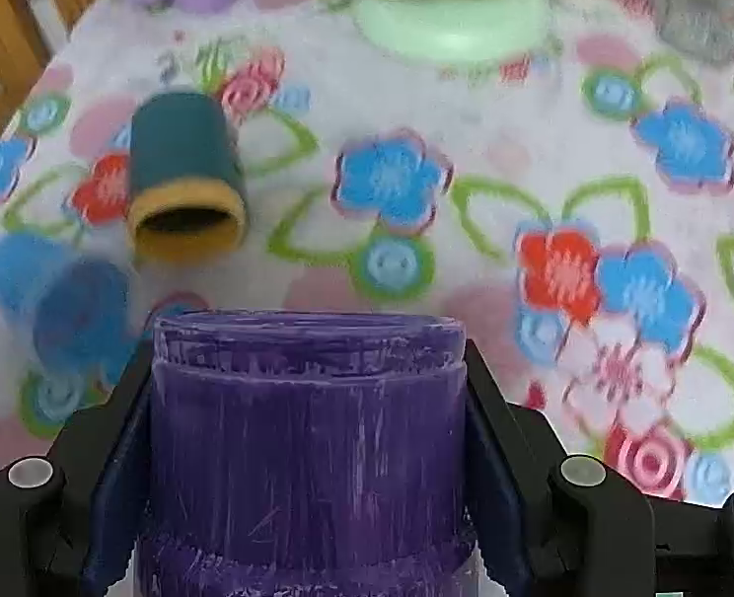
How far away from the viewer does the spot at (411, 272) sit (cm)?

35 centimetres.

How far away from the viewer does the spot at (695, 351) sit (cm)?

31 centimetres.

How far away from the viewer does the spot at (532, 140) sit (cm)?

40 centimetres.

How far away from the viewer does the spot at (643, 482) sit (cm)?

28 centimetres.

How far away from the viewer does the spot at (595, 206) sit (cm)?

37 centimetres.

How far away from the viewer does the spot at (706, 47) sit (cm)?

42 centimetres.

